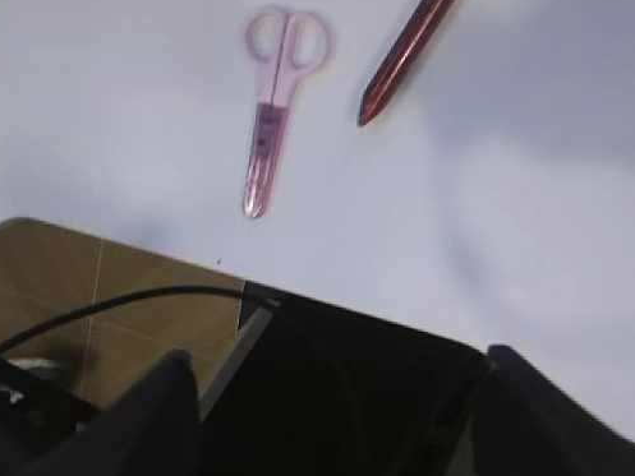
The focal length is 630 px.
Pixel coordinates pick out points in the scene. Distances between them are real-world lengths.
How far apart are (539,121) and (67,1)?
11.95 inches

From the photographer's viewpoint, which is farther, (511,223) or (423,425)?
(423,425)

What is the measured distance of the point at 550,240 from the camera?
31.3cm

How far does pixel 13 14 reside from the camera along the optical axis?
1.401ft

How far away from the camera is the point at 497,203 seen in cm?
32.1

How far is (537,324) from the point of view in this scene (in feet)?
1.049

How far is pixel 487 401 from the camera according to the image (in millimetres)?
109

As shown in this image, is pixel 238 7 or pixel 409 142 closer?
pixel 409 142

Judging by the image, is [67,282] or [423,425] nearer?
[423,425]

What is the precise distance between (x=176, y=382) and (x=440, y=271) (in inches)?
9.74

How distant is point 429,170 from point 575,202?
7.5 centimetres

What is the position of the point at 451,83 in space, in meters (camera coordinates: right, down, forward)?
(0.070, -0.080, 0.324)

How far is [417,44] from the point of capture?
1.049 feet

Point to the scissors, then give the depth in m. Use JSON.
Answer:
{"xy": [275, 105], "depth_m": 0.357}

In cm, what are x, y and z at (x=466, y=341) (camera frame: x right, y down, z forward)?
(8.0, 5.5, 33.4)

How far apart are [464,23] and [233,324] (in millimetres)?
1016

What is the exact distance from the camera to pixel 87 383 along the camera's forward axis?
56.56 inches

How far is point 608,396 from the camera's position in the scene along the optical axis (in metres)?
0.310
